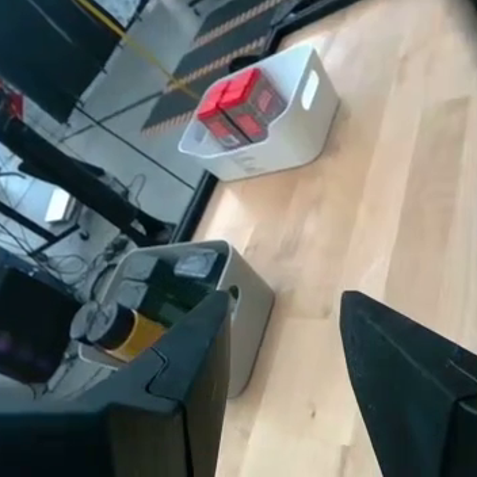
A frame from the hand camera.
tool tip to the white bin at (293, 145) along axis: 427 mm
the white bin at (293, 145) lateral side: right
